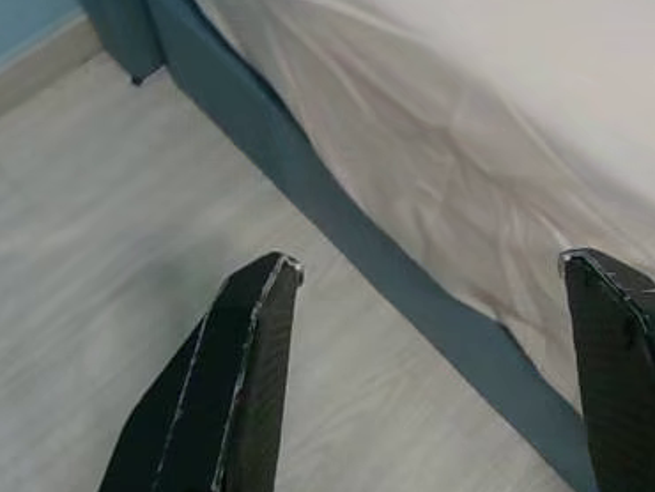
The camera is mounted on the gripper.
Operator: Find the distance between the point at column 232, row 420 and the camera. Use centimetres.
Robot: About 7.5 centimetres
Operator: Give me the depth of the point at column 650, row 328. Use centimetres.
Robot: About 8.0 centimetres
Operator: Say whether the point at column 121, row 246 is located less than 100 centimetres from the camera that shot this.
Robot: Yes
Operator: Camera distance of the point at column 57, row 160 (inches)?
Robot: About 35.2 inches
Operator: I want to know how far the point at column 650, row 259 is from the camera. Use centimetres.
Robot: About 38.5 centimetres
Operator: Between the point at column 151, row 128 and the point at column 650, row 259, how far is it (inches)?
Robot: About 26.5 inches
